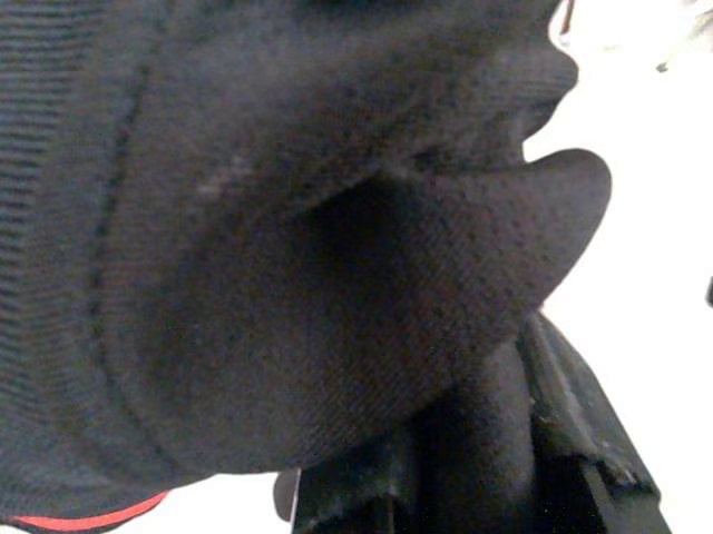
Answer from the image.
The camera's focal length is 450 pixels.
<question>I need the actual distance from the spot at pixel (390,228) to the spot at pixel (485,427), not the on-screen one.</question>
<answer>Approx. 2.7 centimetres</answer>
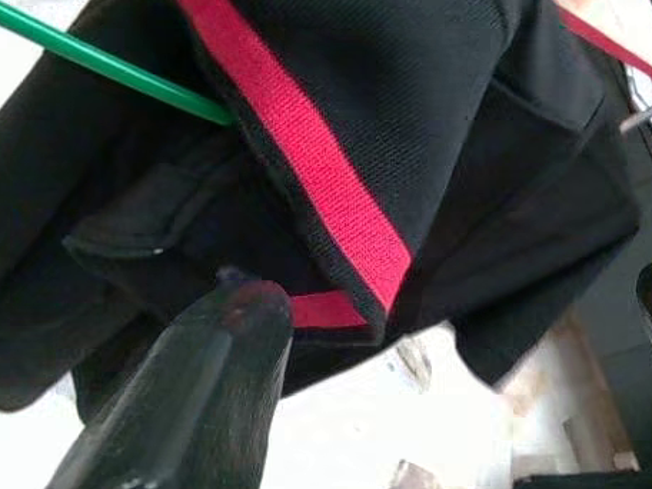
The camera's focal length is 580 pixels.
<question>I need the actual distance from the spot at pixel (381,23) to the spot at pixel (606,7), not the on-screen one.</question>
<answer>Approx. 89.8 centimetres</answer>
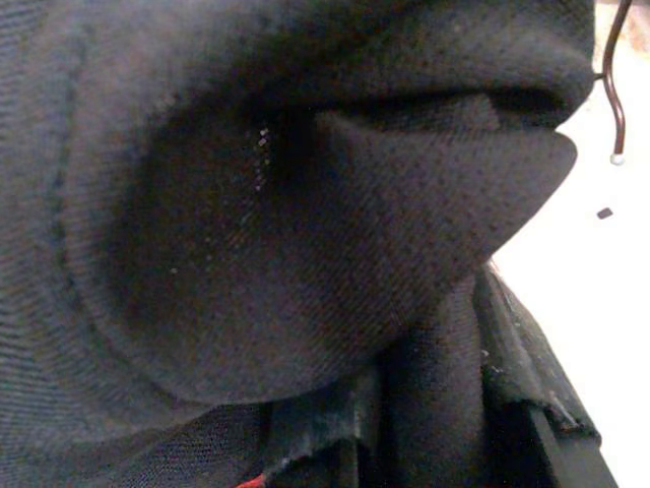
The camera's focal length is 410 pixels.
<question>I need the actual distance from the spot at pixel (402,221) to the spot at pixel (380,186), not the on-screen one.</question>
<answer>Approx. 0.5 centimetres</answer>
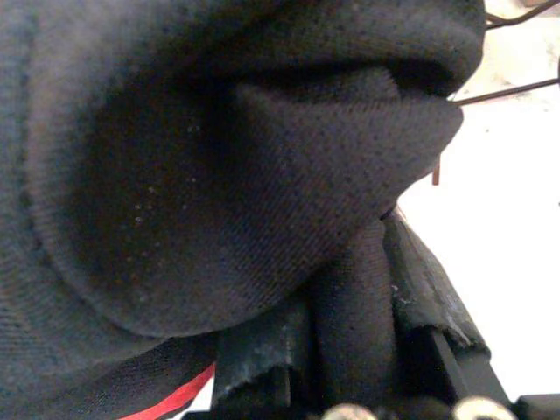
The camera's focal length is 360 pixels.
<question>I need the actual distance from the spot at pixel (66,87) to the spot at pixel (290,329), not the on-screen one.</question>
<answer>Approx. 5.0 centimetres</answer>
